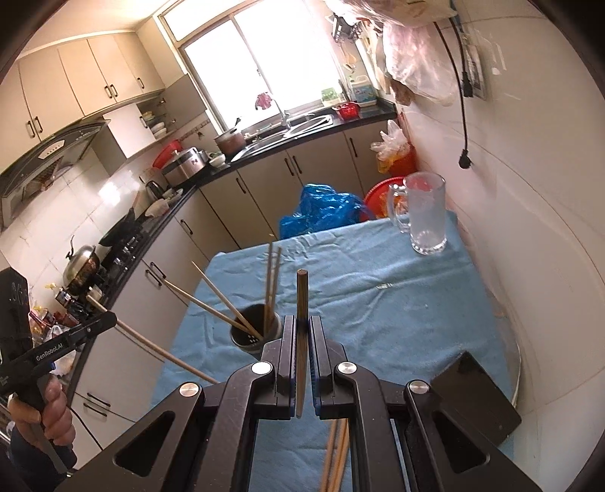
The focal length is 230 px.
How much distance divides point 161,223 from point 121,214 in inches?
22.78

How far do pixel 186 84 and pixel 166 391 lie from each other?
217.6 cm

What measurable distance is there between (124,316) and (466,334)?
126.6cm

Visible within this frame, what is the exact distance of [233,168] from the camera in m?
1.444

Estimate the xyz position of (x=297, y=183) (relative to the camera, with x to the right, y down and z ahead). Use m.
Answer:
(-0.009, -0.514, 1.482)

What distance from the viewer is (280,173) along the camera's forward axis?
143.7 cm

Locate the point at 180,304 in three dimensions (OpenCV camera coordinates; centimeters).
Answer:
(-70.7, 25.9, 125.6)

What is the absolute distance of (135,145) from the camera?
1242 mm

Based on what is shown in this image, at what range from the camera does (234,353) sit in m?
0.442

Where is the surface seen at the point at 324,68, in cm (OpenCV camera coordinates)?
(20.4, -151.8, 135.0)

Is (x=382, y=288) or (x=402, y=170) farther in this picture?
(x=402, y=170)

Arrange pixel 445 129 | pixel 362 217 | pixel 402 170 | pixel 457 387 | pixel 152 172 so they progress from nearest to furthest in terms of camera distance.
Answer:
pixel 457 387 → pixel 445 129 → pixel 362 217 → pixel 402 170 → pixel 152 172

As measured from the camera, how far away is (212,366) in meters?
0.433

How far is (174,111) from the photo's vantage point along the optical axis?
1.559m

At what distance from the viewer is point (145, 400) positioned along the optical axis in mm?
828

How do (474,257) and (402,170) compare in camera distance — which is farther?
(402,170)

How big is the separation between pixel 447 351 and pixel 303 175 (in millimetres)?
1356

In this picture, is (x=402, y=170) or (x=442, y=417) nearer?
(x=442, y=417)

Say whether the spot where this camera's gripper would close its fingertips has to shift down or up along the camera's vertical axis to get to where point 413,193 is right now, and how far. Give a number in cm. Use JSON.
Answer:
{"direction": "up", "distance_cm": 15.6}

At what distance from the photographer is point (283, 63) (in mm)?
1350

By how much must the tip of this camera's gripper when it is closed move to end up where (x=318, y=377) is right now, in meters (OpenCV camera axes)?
(0.006, 0.007, -0.050)

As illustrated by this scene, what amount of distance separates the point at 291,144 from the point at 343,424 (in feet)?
4.582

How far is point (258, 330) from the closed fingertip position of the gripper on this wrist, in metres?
0.273

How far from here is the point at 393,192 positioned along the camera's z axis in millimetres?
410

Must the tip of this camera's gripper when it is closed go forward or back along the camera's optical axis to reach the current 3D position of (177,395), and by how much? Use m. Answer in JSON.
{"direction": "back", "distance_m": 0.068}

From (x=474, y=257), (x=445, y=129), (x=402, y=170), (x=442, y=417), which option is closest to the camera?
(x=442, y=417)

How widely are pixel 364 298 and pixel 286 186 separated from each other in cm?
124.3
